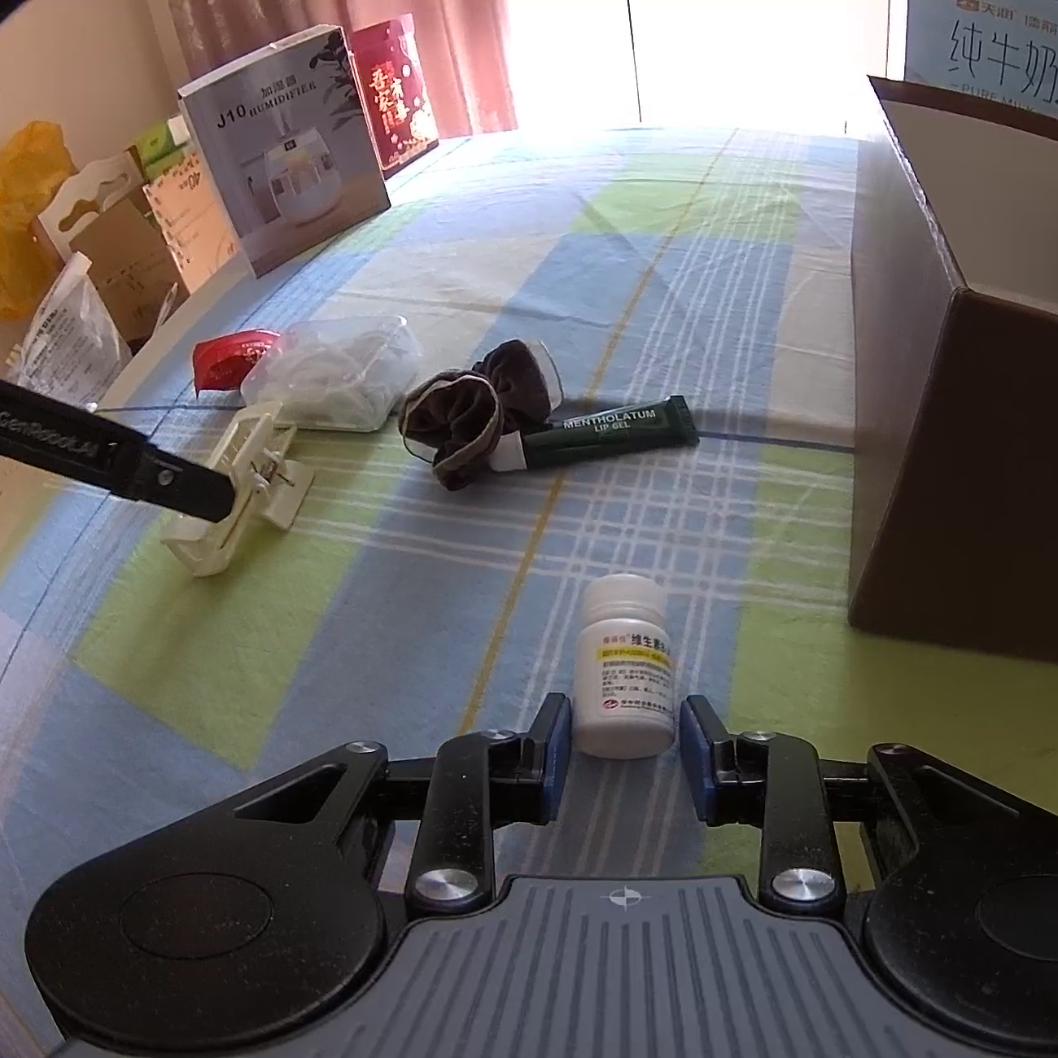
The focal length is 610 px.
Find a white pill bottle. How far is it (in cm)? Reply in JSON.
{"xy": [627, 668], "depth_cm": 13.5}
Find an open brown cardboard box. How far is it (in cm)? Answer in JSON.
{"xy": [1033, 489], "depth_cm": 11.6}
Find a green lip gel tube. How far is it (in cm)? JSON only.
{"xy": [610, 428], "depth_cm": 23.7}
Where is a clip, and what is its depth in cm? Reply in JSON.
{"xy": [256, 489], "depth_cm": 23.2}
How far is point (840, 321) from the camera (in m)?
0.281
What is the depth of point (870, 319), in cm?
20.7
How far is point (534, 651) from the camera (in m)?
0.194
